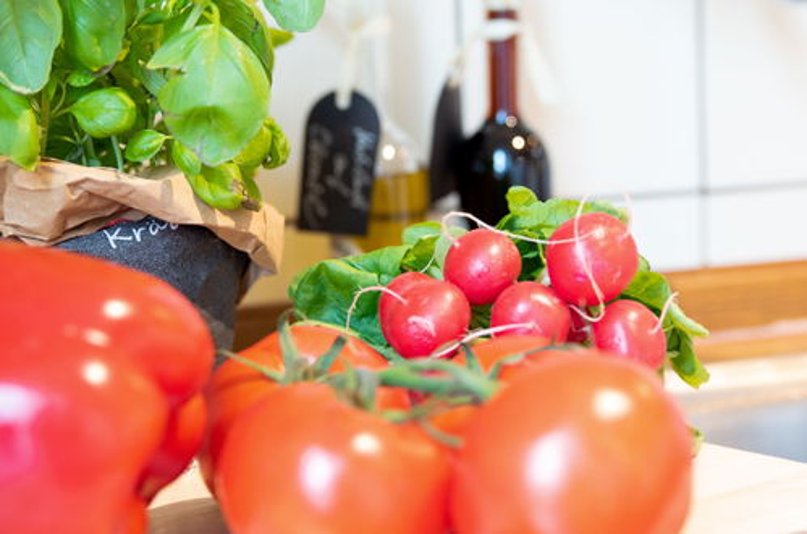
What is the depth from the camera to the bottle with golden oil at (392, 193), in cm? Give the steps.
Edge pixels: (392, 122), (364, 251)
Actual size across the view ≈ 13.0 cm
Size in the image = √((392 - 364)² + (251 - 122)²) = 132 px
Focal length ≈ 1010 px
Depth = focal length · actual size / size in the image = 1010 · 13.0 / 132 = 99.5 cm
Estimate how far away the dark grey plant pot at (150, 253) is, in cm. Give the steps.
Edge pixels: (61, 242), (230, 348)
Actual size across the view ≈ 10.2 cm
Size in the image = √((230 - 61)² + (348 - 242)²) = 199 px
Depth = focal length · actual size / size in the image = 1010 · 10.2 / 199 = 51.8 cm
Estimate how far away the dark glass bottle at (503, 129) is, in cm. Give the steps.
Edge pixels: (495, 8), (495, 224)
Actual size across the view ≈ 20.6 cm
Size in the image = 224 - 8 = 216 px
Depth = focal length · actual size / size in the image = 1010 · 20.6 / 216 = 96.3 cm
